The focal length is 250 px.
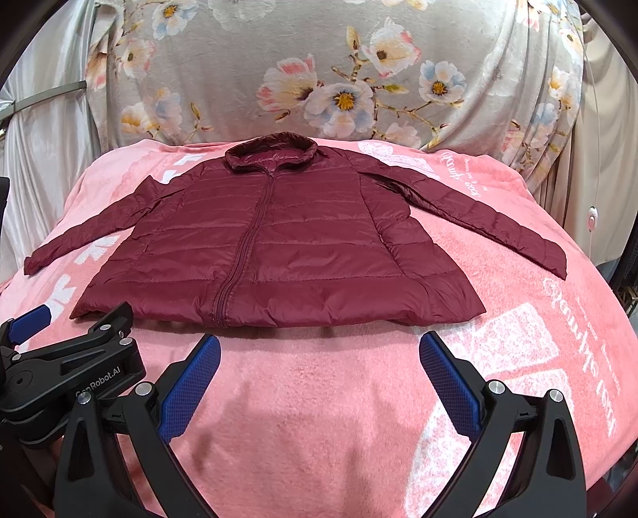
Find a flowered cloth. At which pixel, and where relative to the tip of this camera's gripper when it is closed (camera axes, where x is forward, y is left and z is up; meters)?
(339, 80), offset (0.435, -0.054, 0.577)

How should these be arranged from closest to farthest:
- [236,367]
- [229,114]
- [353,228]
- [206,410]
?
1. [206,410]
2. [236,367]
3. [353,228]
4. [229,114]

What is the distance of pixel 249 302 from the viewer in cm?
20.3

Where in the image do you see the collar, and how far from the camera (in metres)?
(271, 155), 0.587 metres

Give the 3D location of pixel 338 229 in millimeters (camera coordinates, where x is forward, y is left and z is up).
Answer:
(326, -24, 51)

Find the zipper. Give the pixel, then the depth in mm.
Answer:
(239, 255), 270 mm

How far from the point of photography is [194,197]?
1.431 feet

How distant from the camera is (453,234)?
37.3 cm

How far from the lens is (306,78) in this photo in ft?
1.813

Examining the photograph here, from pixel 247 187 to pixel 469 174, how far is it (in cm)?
65.4

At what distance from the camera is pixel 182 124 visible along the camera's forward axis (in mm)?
634

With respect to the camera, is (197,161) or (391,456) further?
(197,161)

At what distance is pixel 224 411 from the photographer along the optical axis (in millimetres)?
164

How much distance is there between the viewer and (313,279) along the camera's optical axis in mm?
241

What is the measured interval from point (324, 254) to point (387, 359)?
13.0 centimetres

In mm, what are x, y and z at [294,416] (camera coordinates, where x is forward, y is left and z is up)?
(166, 20, -116)

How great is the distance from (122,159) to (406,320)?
0.892 metres

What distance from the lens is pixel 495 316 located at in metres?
0.239

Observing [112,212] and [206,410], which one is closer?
[206,410]

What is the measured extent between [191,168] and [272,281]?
52.6 centimetres
